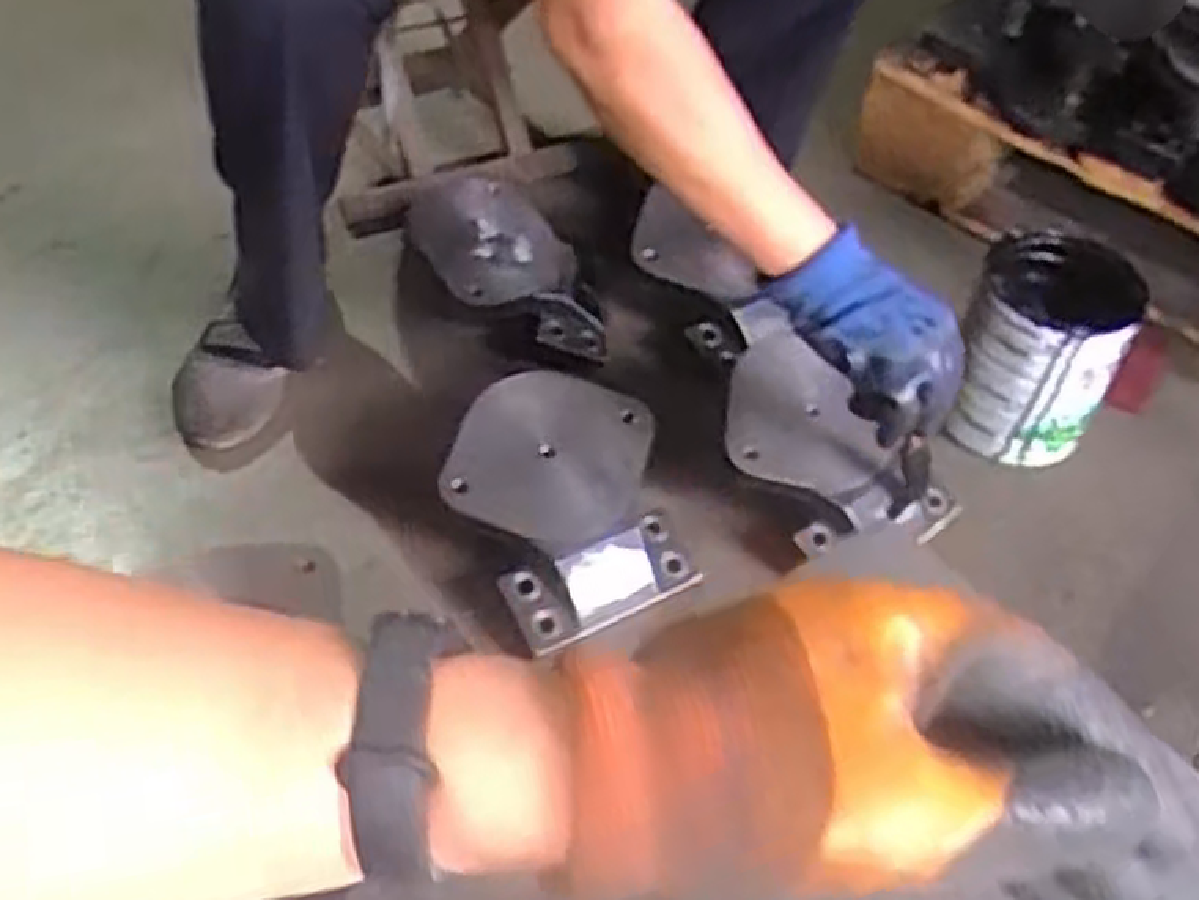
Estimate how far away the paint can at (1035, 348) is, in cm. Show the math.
Edge pixels: (1083, 237), (1003, 464)
Physical size ≈ 19.7 cm
Apparent size = √((1083 - 1003)² + (464 - 237)²) = 241 px
Focal length ≈ 1220 px
Distance from the camera = focal length × physical size / apparent size = 1220 × 19.7 / 241 = 99.7 cm
